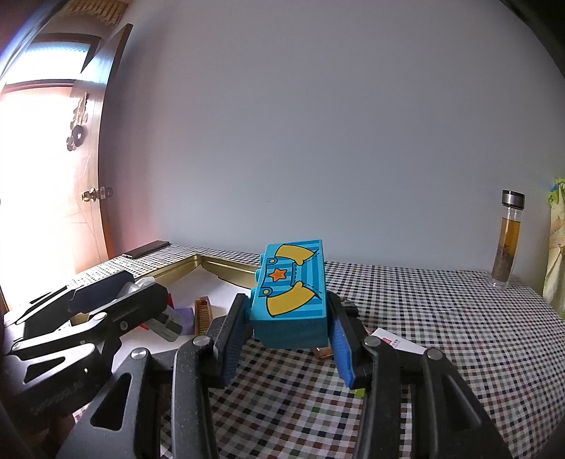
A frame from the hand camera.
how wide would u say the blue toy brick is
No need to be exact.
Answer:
38 mm
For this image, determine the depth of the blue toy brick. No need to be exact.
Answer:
102 mm
